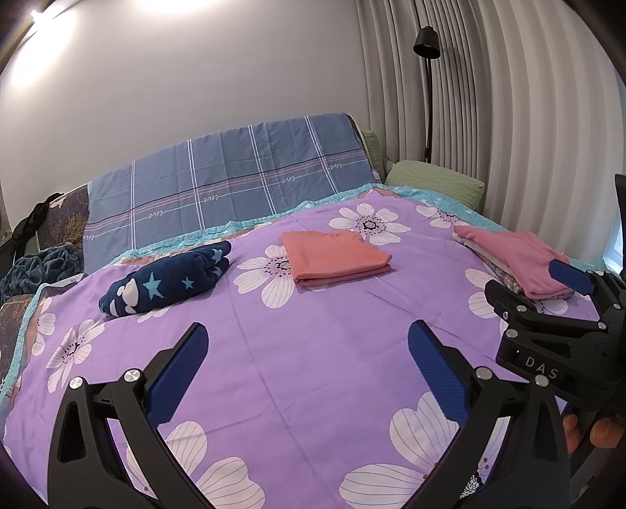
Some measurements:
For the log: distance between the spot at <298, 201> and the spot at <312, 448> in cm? 98.0 cm
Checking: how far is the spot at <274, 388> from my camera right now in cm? 27.0 cm
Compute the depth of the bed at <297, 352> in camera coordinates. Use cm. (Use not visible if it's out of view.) 31.4 cm
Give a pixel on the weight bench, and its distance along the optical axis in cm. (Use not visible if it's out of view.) not visible
